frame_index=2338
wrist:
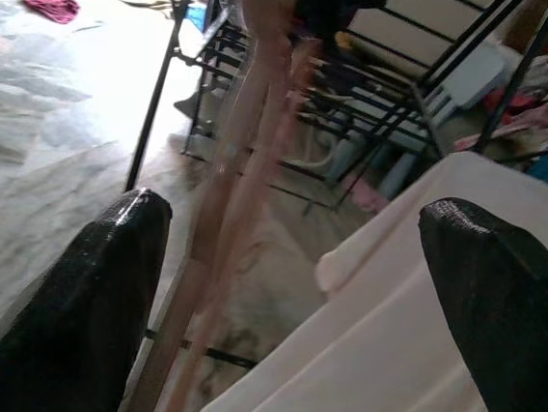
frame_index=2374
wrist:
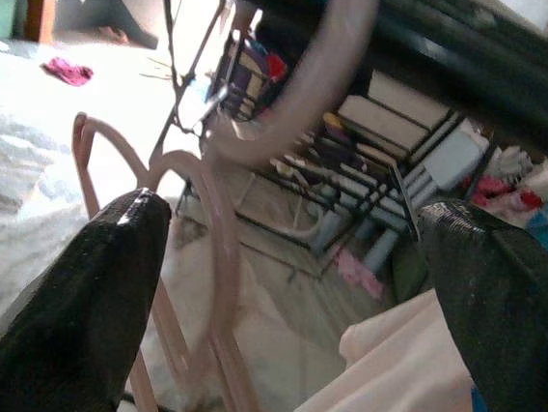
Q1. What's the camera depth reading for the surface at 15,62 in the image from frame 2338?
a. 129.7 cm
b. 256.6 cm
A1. a

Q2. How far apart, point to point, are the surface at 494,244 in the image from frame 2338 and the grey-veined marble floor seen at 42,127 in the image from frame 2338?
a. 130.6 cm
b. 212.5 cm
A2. a

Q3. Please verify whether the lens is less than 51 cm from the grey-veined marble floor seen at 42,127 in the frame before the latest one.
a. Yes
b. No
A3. b

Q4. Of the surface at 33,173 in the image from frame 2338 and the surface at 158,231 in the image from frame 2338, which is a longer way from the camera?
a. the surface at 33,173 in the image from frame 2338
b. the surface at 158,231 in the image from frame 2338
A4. a

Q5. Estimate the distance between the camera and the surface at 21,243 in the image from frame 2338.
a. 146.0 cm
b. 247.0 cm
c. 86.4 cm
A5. c

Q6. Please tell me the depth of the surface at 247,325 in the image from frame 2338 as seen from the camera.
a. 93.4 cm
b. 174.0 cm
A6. a

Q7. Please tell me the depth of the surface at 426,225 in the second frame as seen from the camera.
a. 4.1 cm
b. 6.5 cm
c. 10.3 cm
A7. c

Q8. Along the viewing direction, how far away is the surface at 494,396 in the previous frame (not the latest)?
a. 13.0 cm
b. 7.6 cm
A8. b

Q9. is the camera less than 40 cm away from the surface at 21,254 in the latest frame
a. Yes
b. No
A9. b

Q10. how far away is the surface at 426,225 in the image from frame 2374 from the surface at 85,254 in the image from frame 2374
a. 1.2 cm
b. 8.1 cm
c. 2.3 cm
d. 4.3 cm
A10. b

